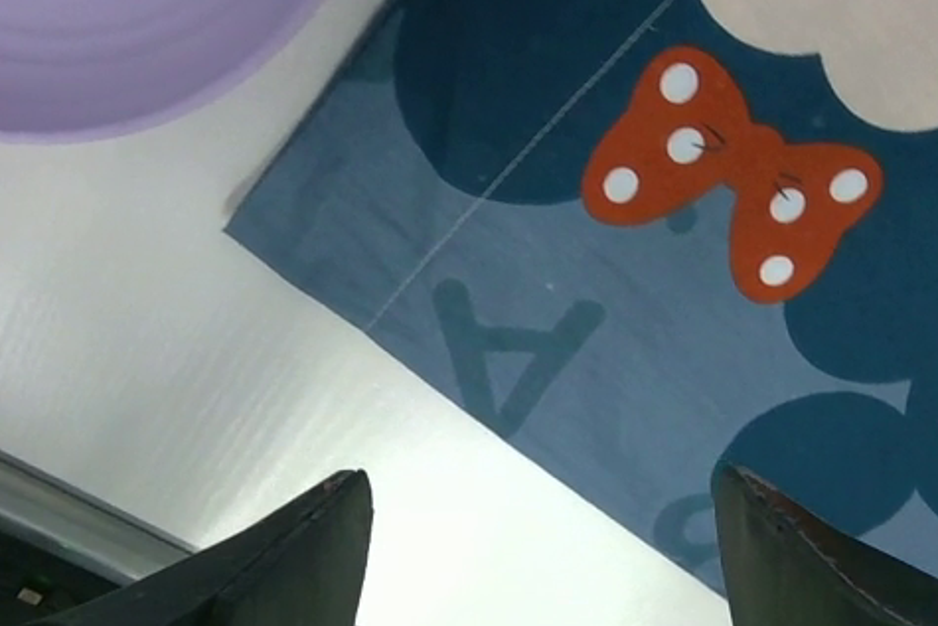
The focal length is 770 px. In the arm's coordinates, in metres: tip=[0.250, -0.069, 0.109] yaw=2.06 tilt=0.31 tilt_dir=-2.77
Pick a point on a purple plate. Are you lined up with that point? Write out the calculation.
Purple plate: pixel (48, 22)
Spot straight below the gripper: (531, 280)
Offset right in the picture ≈ -0.120 m
Offset up in the picture ≈ 0.073 m
Picture right, in the arm's axes = (cos(yaw), sin(yaw)) = (cos(2.06), sin(2.06)) = (-0.470, 0.883)
Picture up, in the arm's axes = (-sin(yaw), cos(yaw)) = (-0.883, -0.470)
Move = offset right · picture right + offset up · picture up = -0.120 · (-0.470, 0.883) + 0.073 · (-0.883, -0.470) = (-0.008, -0.140) m
Goal = tip + move = (0.250, -0.069) + (-0.008, -0.140) = (0.242, -0.209) m
Length of the move = √((-0.008)² + (-0.140)²) = 0.140 m
Lined up (within 0.02 m)? 0.140 ≥ 0.02, so no
